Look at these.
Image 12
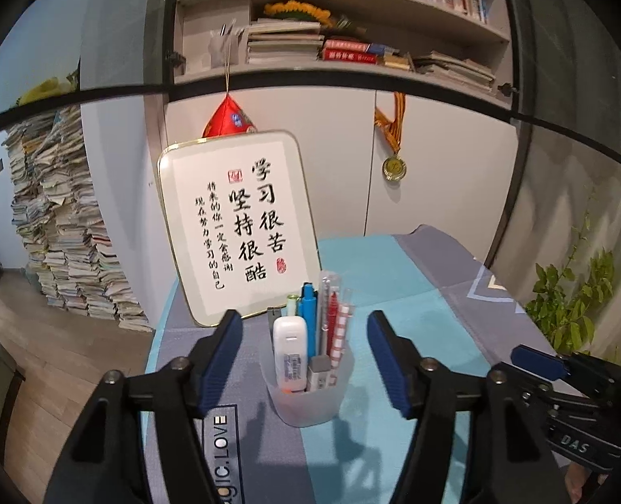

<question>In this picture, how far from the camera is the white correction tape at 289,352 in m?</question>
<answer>Maybe 0.172 meters.</answer>
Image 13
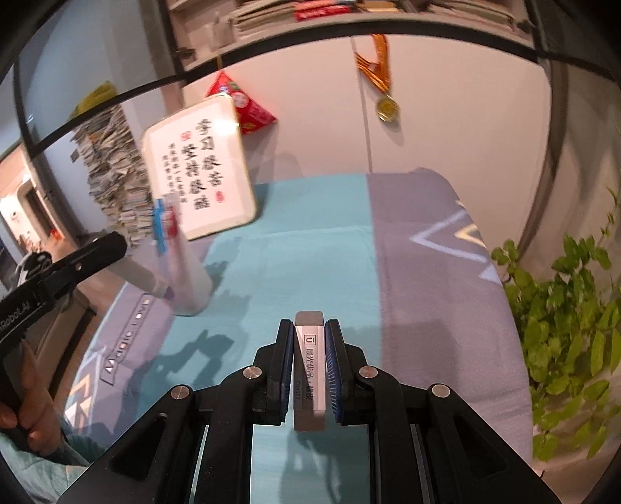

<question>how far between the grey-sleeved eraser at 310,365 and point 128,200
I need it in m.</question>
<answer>Straight line: 1.427 meters.</answer>
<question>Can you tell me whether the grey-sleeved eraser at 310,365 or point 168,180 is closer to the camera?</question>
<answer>The grey-sleeved eraser at 310,365.</answer>
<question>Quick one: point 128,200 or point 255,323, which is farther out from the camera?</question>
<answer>Point 128,200 is the farther one.</answer>
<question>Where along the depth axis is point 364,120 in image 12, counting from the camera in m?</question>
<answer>0.528 meters from the camera.</answer>
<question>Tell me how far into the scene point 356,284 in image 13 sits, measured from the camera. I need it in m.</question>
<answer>Maybe 0.260 meters.</answer>
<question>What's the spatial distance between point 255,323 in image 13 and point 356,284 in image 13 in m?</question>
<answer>Roughly 0.119 meters.</answer>
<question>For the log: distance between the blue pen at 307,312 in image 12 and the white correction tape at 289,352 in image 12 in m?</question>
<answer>Just about 0.033 meters.</answer>
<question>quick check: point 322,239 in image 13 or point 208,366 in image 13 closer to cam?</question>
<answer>Point 208,366 in image 13 is nearer the lens.</answer>
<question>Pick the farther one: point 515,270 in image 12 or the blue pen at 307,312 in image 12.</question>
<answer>Point 515,270 in image 12 is deeper.</answer>
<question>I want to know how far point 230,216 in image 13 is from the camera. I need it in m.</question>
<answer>Approximately 0.384 meters.</answer>
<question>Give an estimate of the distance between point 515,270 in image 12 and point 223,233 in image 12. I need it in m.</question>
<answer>Just about 1.007 meters.</answer>
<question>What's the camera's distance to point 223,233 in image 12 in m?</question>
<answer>About 0.299 meters from the camera.</answer>
